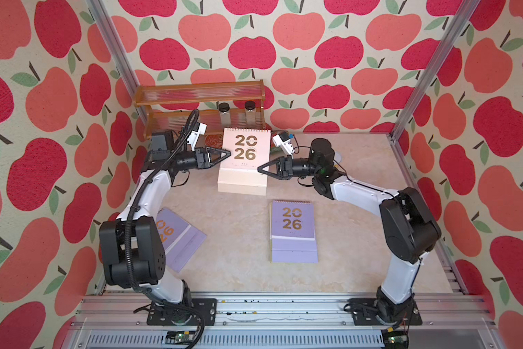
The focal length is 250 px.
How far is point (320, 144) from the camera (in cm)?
70.6
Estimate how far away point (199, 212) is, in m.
0.970
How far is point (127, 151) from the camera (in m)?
1.027
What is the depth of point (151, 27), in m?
0.886
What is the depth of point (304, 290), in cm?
79.3
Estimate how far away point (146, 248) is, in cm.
45.3
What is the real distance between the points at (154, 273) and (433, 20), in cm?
112.7
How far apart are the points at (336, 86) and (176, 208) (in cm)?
82.9
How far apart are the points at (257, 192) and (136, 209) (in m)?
0.369
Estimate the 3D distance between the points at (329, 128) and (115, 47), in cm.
96.9
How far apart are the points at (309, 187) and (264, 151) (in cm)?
17.4
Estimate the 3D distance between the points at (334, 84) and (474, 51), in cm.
46.0
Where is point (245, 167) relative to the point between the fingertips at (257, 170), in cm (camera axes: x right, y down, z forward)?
-3.9, -0.9, 0.2
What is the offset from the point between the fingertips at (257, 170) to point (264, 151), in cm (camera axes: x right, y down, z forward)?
2.1, -5.8, 1.6
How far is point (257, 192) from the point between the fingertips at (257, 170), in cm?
6.9
